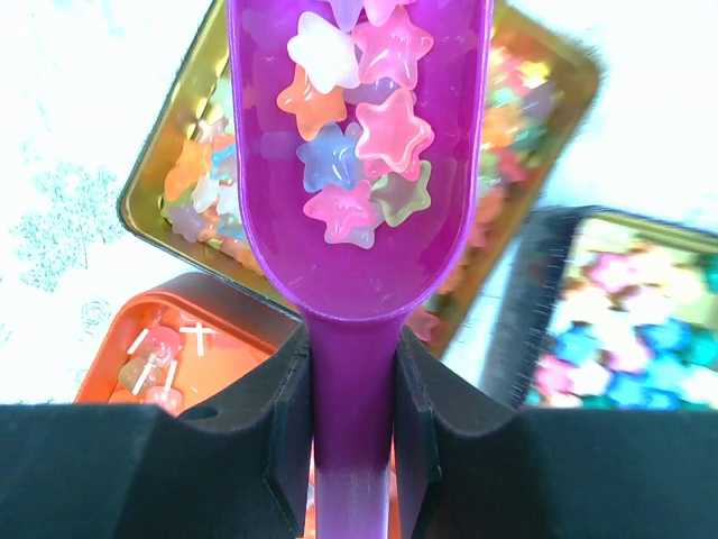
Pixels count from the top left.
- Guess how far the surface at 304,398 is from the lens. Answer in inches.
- 3.7in
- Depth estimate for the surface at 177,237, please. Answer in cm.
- 23.2cm
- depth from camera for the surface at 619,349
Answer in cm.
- 25.4cm
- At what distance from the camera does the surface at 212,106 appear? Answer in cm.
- 23.9cm
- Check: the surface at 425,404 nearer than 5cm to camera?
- no
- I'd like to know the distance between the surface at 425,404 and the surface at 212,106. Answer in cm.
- 21.8cm
